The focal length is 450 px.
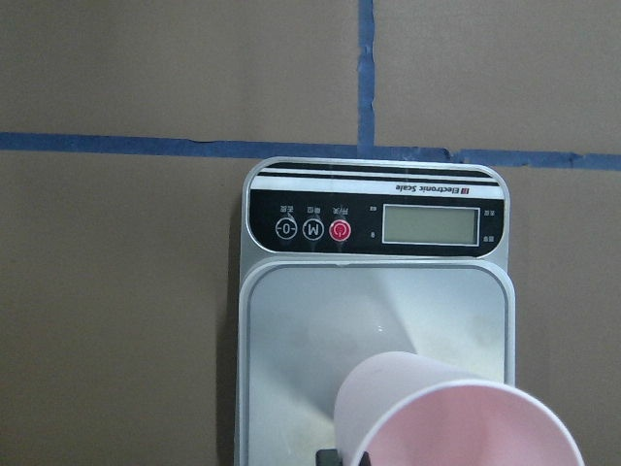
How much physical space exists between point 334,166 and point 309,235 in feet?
0.131

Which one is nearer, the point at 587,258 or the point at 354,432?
the point at 354,432

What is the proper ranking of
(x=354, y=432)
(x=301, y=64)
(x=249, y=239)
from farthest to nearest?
(x=301, y=64), (x=249, y=239), (x=354, y=432)

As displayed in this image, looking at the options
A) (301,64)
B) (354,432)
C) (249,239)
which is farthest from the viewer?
(301,64)

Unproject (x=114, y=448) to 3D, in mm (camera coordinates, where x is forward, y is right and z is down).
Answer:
(258, -112, 122)

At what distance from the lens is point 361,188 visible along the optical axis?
0.246m

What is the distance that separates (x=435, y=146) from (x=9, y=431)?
295 mm

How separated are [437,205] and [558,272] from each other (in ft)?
0.306

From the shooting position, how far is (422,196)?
249 mm

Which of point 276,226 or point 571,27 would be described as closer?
point 276,226

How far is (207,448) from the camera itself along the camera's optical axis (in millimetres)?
261

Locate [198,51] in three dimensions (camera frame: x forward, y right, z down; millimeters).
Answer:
(260, -65, -106)

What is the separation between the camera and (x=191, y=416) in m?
0.261

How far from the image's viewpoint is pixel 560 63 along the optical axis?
0.273 metres

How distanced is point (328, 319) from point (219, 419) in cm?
9.3

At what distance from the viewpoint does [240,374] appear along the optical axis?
228 mm

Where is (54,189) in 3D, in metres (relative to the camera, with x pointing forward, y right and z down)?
(0.255, -0.145, -0.026)

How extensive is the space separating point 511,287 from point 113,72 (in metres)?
0.250

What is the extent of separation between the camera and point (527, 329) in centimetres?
27.3

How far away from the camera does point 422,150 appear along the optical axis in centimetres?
26.9

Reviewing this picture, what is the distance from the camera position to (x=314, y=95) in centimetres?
26.4

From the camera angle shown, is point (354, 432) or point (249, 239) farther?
point (249, 239)

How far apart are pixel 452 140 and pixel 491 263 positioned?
0.080 meters
